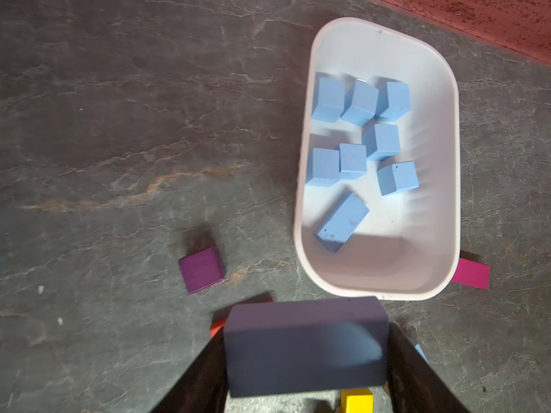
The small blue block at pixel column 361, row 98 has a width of 1.4 inches.
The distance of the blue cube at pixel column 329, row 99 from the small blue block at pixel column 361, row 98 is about 1.5 inches.
